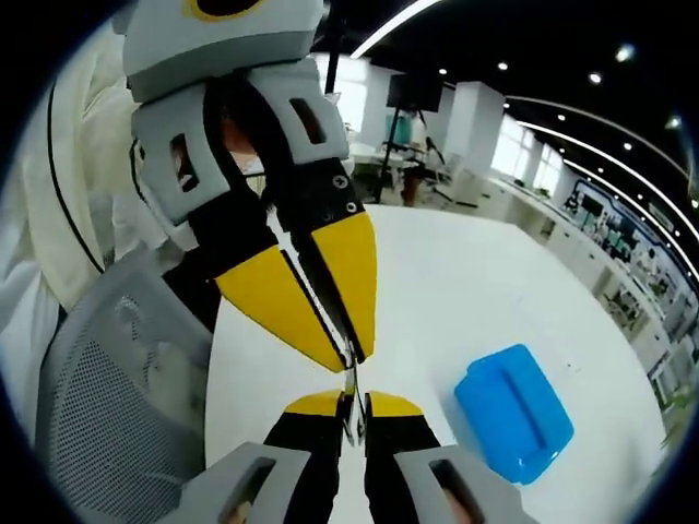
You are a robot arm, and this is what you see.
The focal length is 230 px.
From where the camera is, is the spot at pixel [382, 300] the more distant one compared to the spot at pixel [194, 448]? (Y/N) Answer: Y
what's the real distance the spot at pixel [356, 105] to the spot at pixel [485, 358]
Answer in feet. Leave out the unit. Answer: 14
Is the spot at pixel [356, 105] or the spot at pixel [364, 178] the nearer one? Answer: spot at pixel [364, 178]
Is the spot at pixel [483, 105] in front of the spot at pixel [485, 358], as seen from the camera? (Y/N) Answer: N
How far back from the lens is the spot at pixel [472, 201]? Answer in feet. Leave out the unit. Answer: 12
